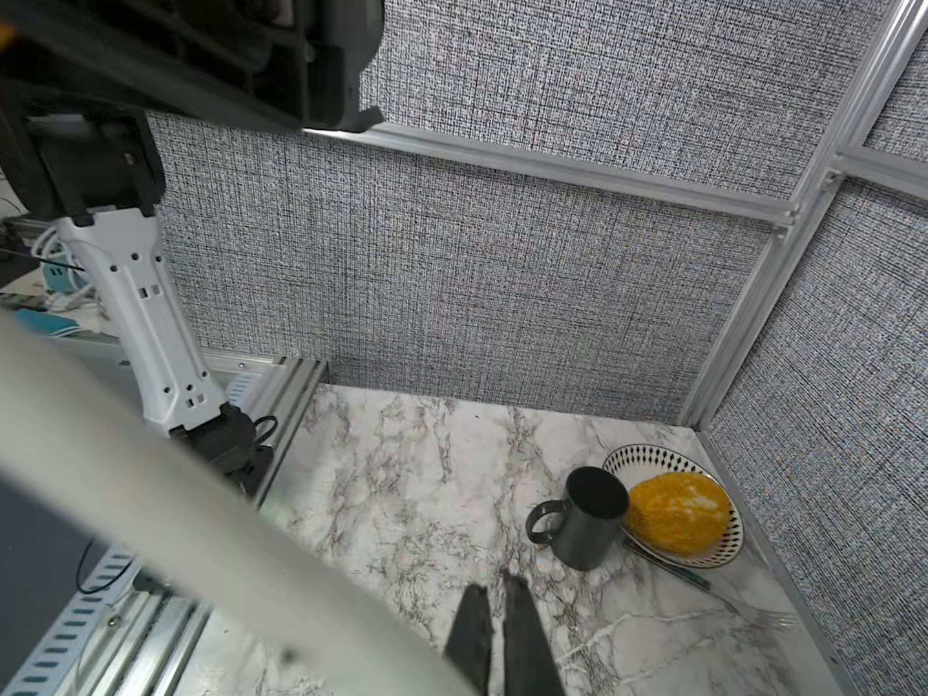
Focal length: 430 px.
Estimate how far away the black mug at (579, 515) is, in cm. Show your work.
Physical size ≈ 11.8 cm
Edges: (555, 552), (609, 473)
Size in pixels = √((609 - 555)² + (552 - 473)²) = 96 px
Depth = focal length · physical size / size in pixels = 430 · 11.8 / 96 = 52.9 cm
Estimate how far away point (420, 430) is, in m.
0.709
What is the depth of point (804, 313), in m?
0.693
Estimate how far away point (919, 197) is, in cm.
49.2
